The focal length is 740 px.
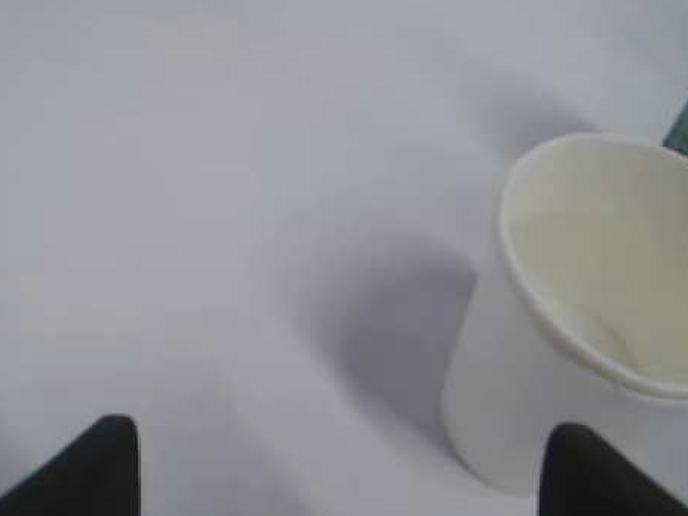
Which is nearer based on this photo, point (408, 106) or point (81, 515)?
point (81, 515)

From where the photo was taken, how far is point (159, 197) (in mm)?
280

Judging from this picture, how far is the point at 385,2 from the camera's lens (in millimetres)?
389

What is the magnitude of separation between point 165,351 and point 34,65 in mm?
156

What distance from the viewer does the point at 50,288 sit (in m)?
0.247

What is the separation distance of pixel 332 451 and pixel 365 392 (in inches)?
0.92

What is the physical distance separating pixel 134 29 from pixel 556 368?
262mm

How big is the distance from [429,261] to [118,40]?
17.7 centimetres

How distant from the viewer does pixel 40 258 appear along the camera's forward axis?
25.4 cm

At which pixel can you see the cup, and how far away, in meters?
(608, 327), 0.235 meters

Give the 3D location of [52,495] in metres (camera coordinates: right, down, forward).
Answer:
(-0.034, 0.028, 0.088)

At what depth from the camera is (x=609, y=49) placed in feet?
1.282

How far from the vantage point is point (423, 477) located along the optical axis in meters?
0.224

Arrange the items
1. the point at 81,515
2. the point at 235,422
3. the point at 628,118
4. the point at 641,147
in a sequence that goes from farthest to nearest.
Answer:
1. the point at 628,118
2. the point at 235,422
3. the point at 641,147
4. the point at 81,515

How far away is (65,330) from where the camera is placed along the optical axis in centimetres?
23.8

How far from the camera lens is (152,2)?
0.359 metres

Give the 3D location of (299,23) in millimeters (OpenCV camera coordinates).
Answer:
(-22, -115, 366)

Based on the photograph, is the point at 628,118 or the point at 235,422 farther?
the point at 628,118
